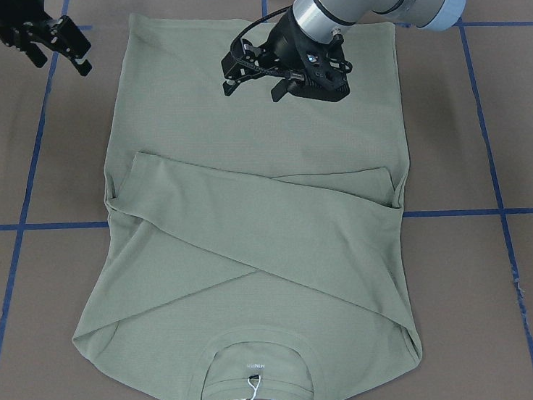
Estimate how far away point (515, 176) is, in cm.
88.5
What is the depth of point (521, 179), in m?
0.89
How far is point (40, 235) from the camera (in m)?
0.81
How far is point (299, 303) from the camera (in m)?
0.78
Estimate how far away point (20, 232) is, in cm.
81.1
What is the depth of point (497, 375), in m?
0.74
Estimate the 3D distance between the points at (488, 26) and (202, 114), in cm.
60.3
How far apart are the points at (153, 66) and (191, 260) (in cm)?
38.2
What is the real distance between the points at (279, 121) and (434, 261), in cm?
36.1
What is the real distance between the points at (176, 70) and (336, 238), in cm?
43.3
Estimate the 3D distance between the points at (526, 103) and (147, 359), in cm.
80.0
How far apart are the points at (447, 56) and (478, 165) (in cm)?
23.8
